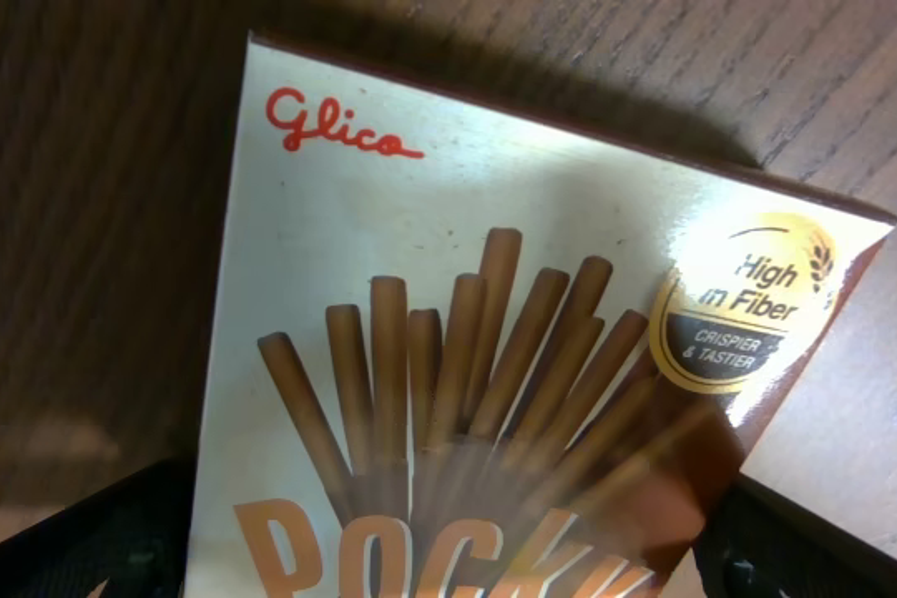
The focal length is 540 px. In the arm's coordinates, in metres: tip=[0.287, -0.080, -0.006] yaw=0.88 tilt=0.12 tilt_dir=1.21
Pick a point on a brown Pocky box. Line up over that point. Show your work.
Brown Pocky box: at (527, 304)
Where the gripper would land: (435, 490)
Gap right in the picture ≈ 0.011 m
Gap up in the picture ≈ 0.040 m
Picture right, in the arm's axes = (cos(yaw), sin(yaw)) = (cos(0.88), sin(0.88)) = (0.637, 0.771)
Picture up, in the arm's axes = (-sin(yaw), cos(yaw)) = (-0.771, 0.637)
Move = gap right × picture right + gap up × picture up = 0.011 × (0.637, 0.771) + 0.040 × (-0.771, 0.637) = (-0.024, 0.034) m
Goal = tip + move = (0.287, -0.080) + (-0.024, 0.034) = (0.263, -0.046) m
Length of the move = √((-0.024)² + 0.034²) = 0.042 m
Lined up before moving (within 0.02 m)? 0.042 ≥ 0.02, so no
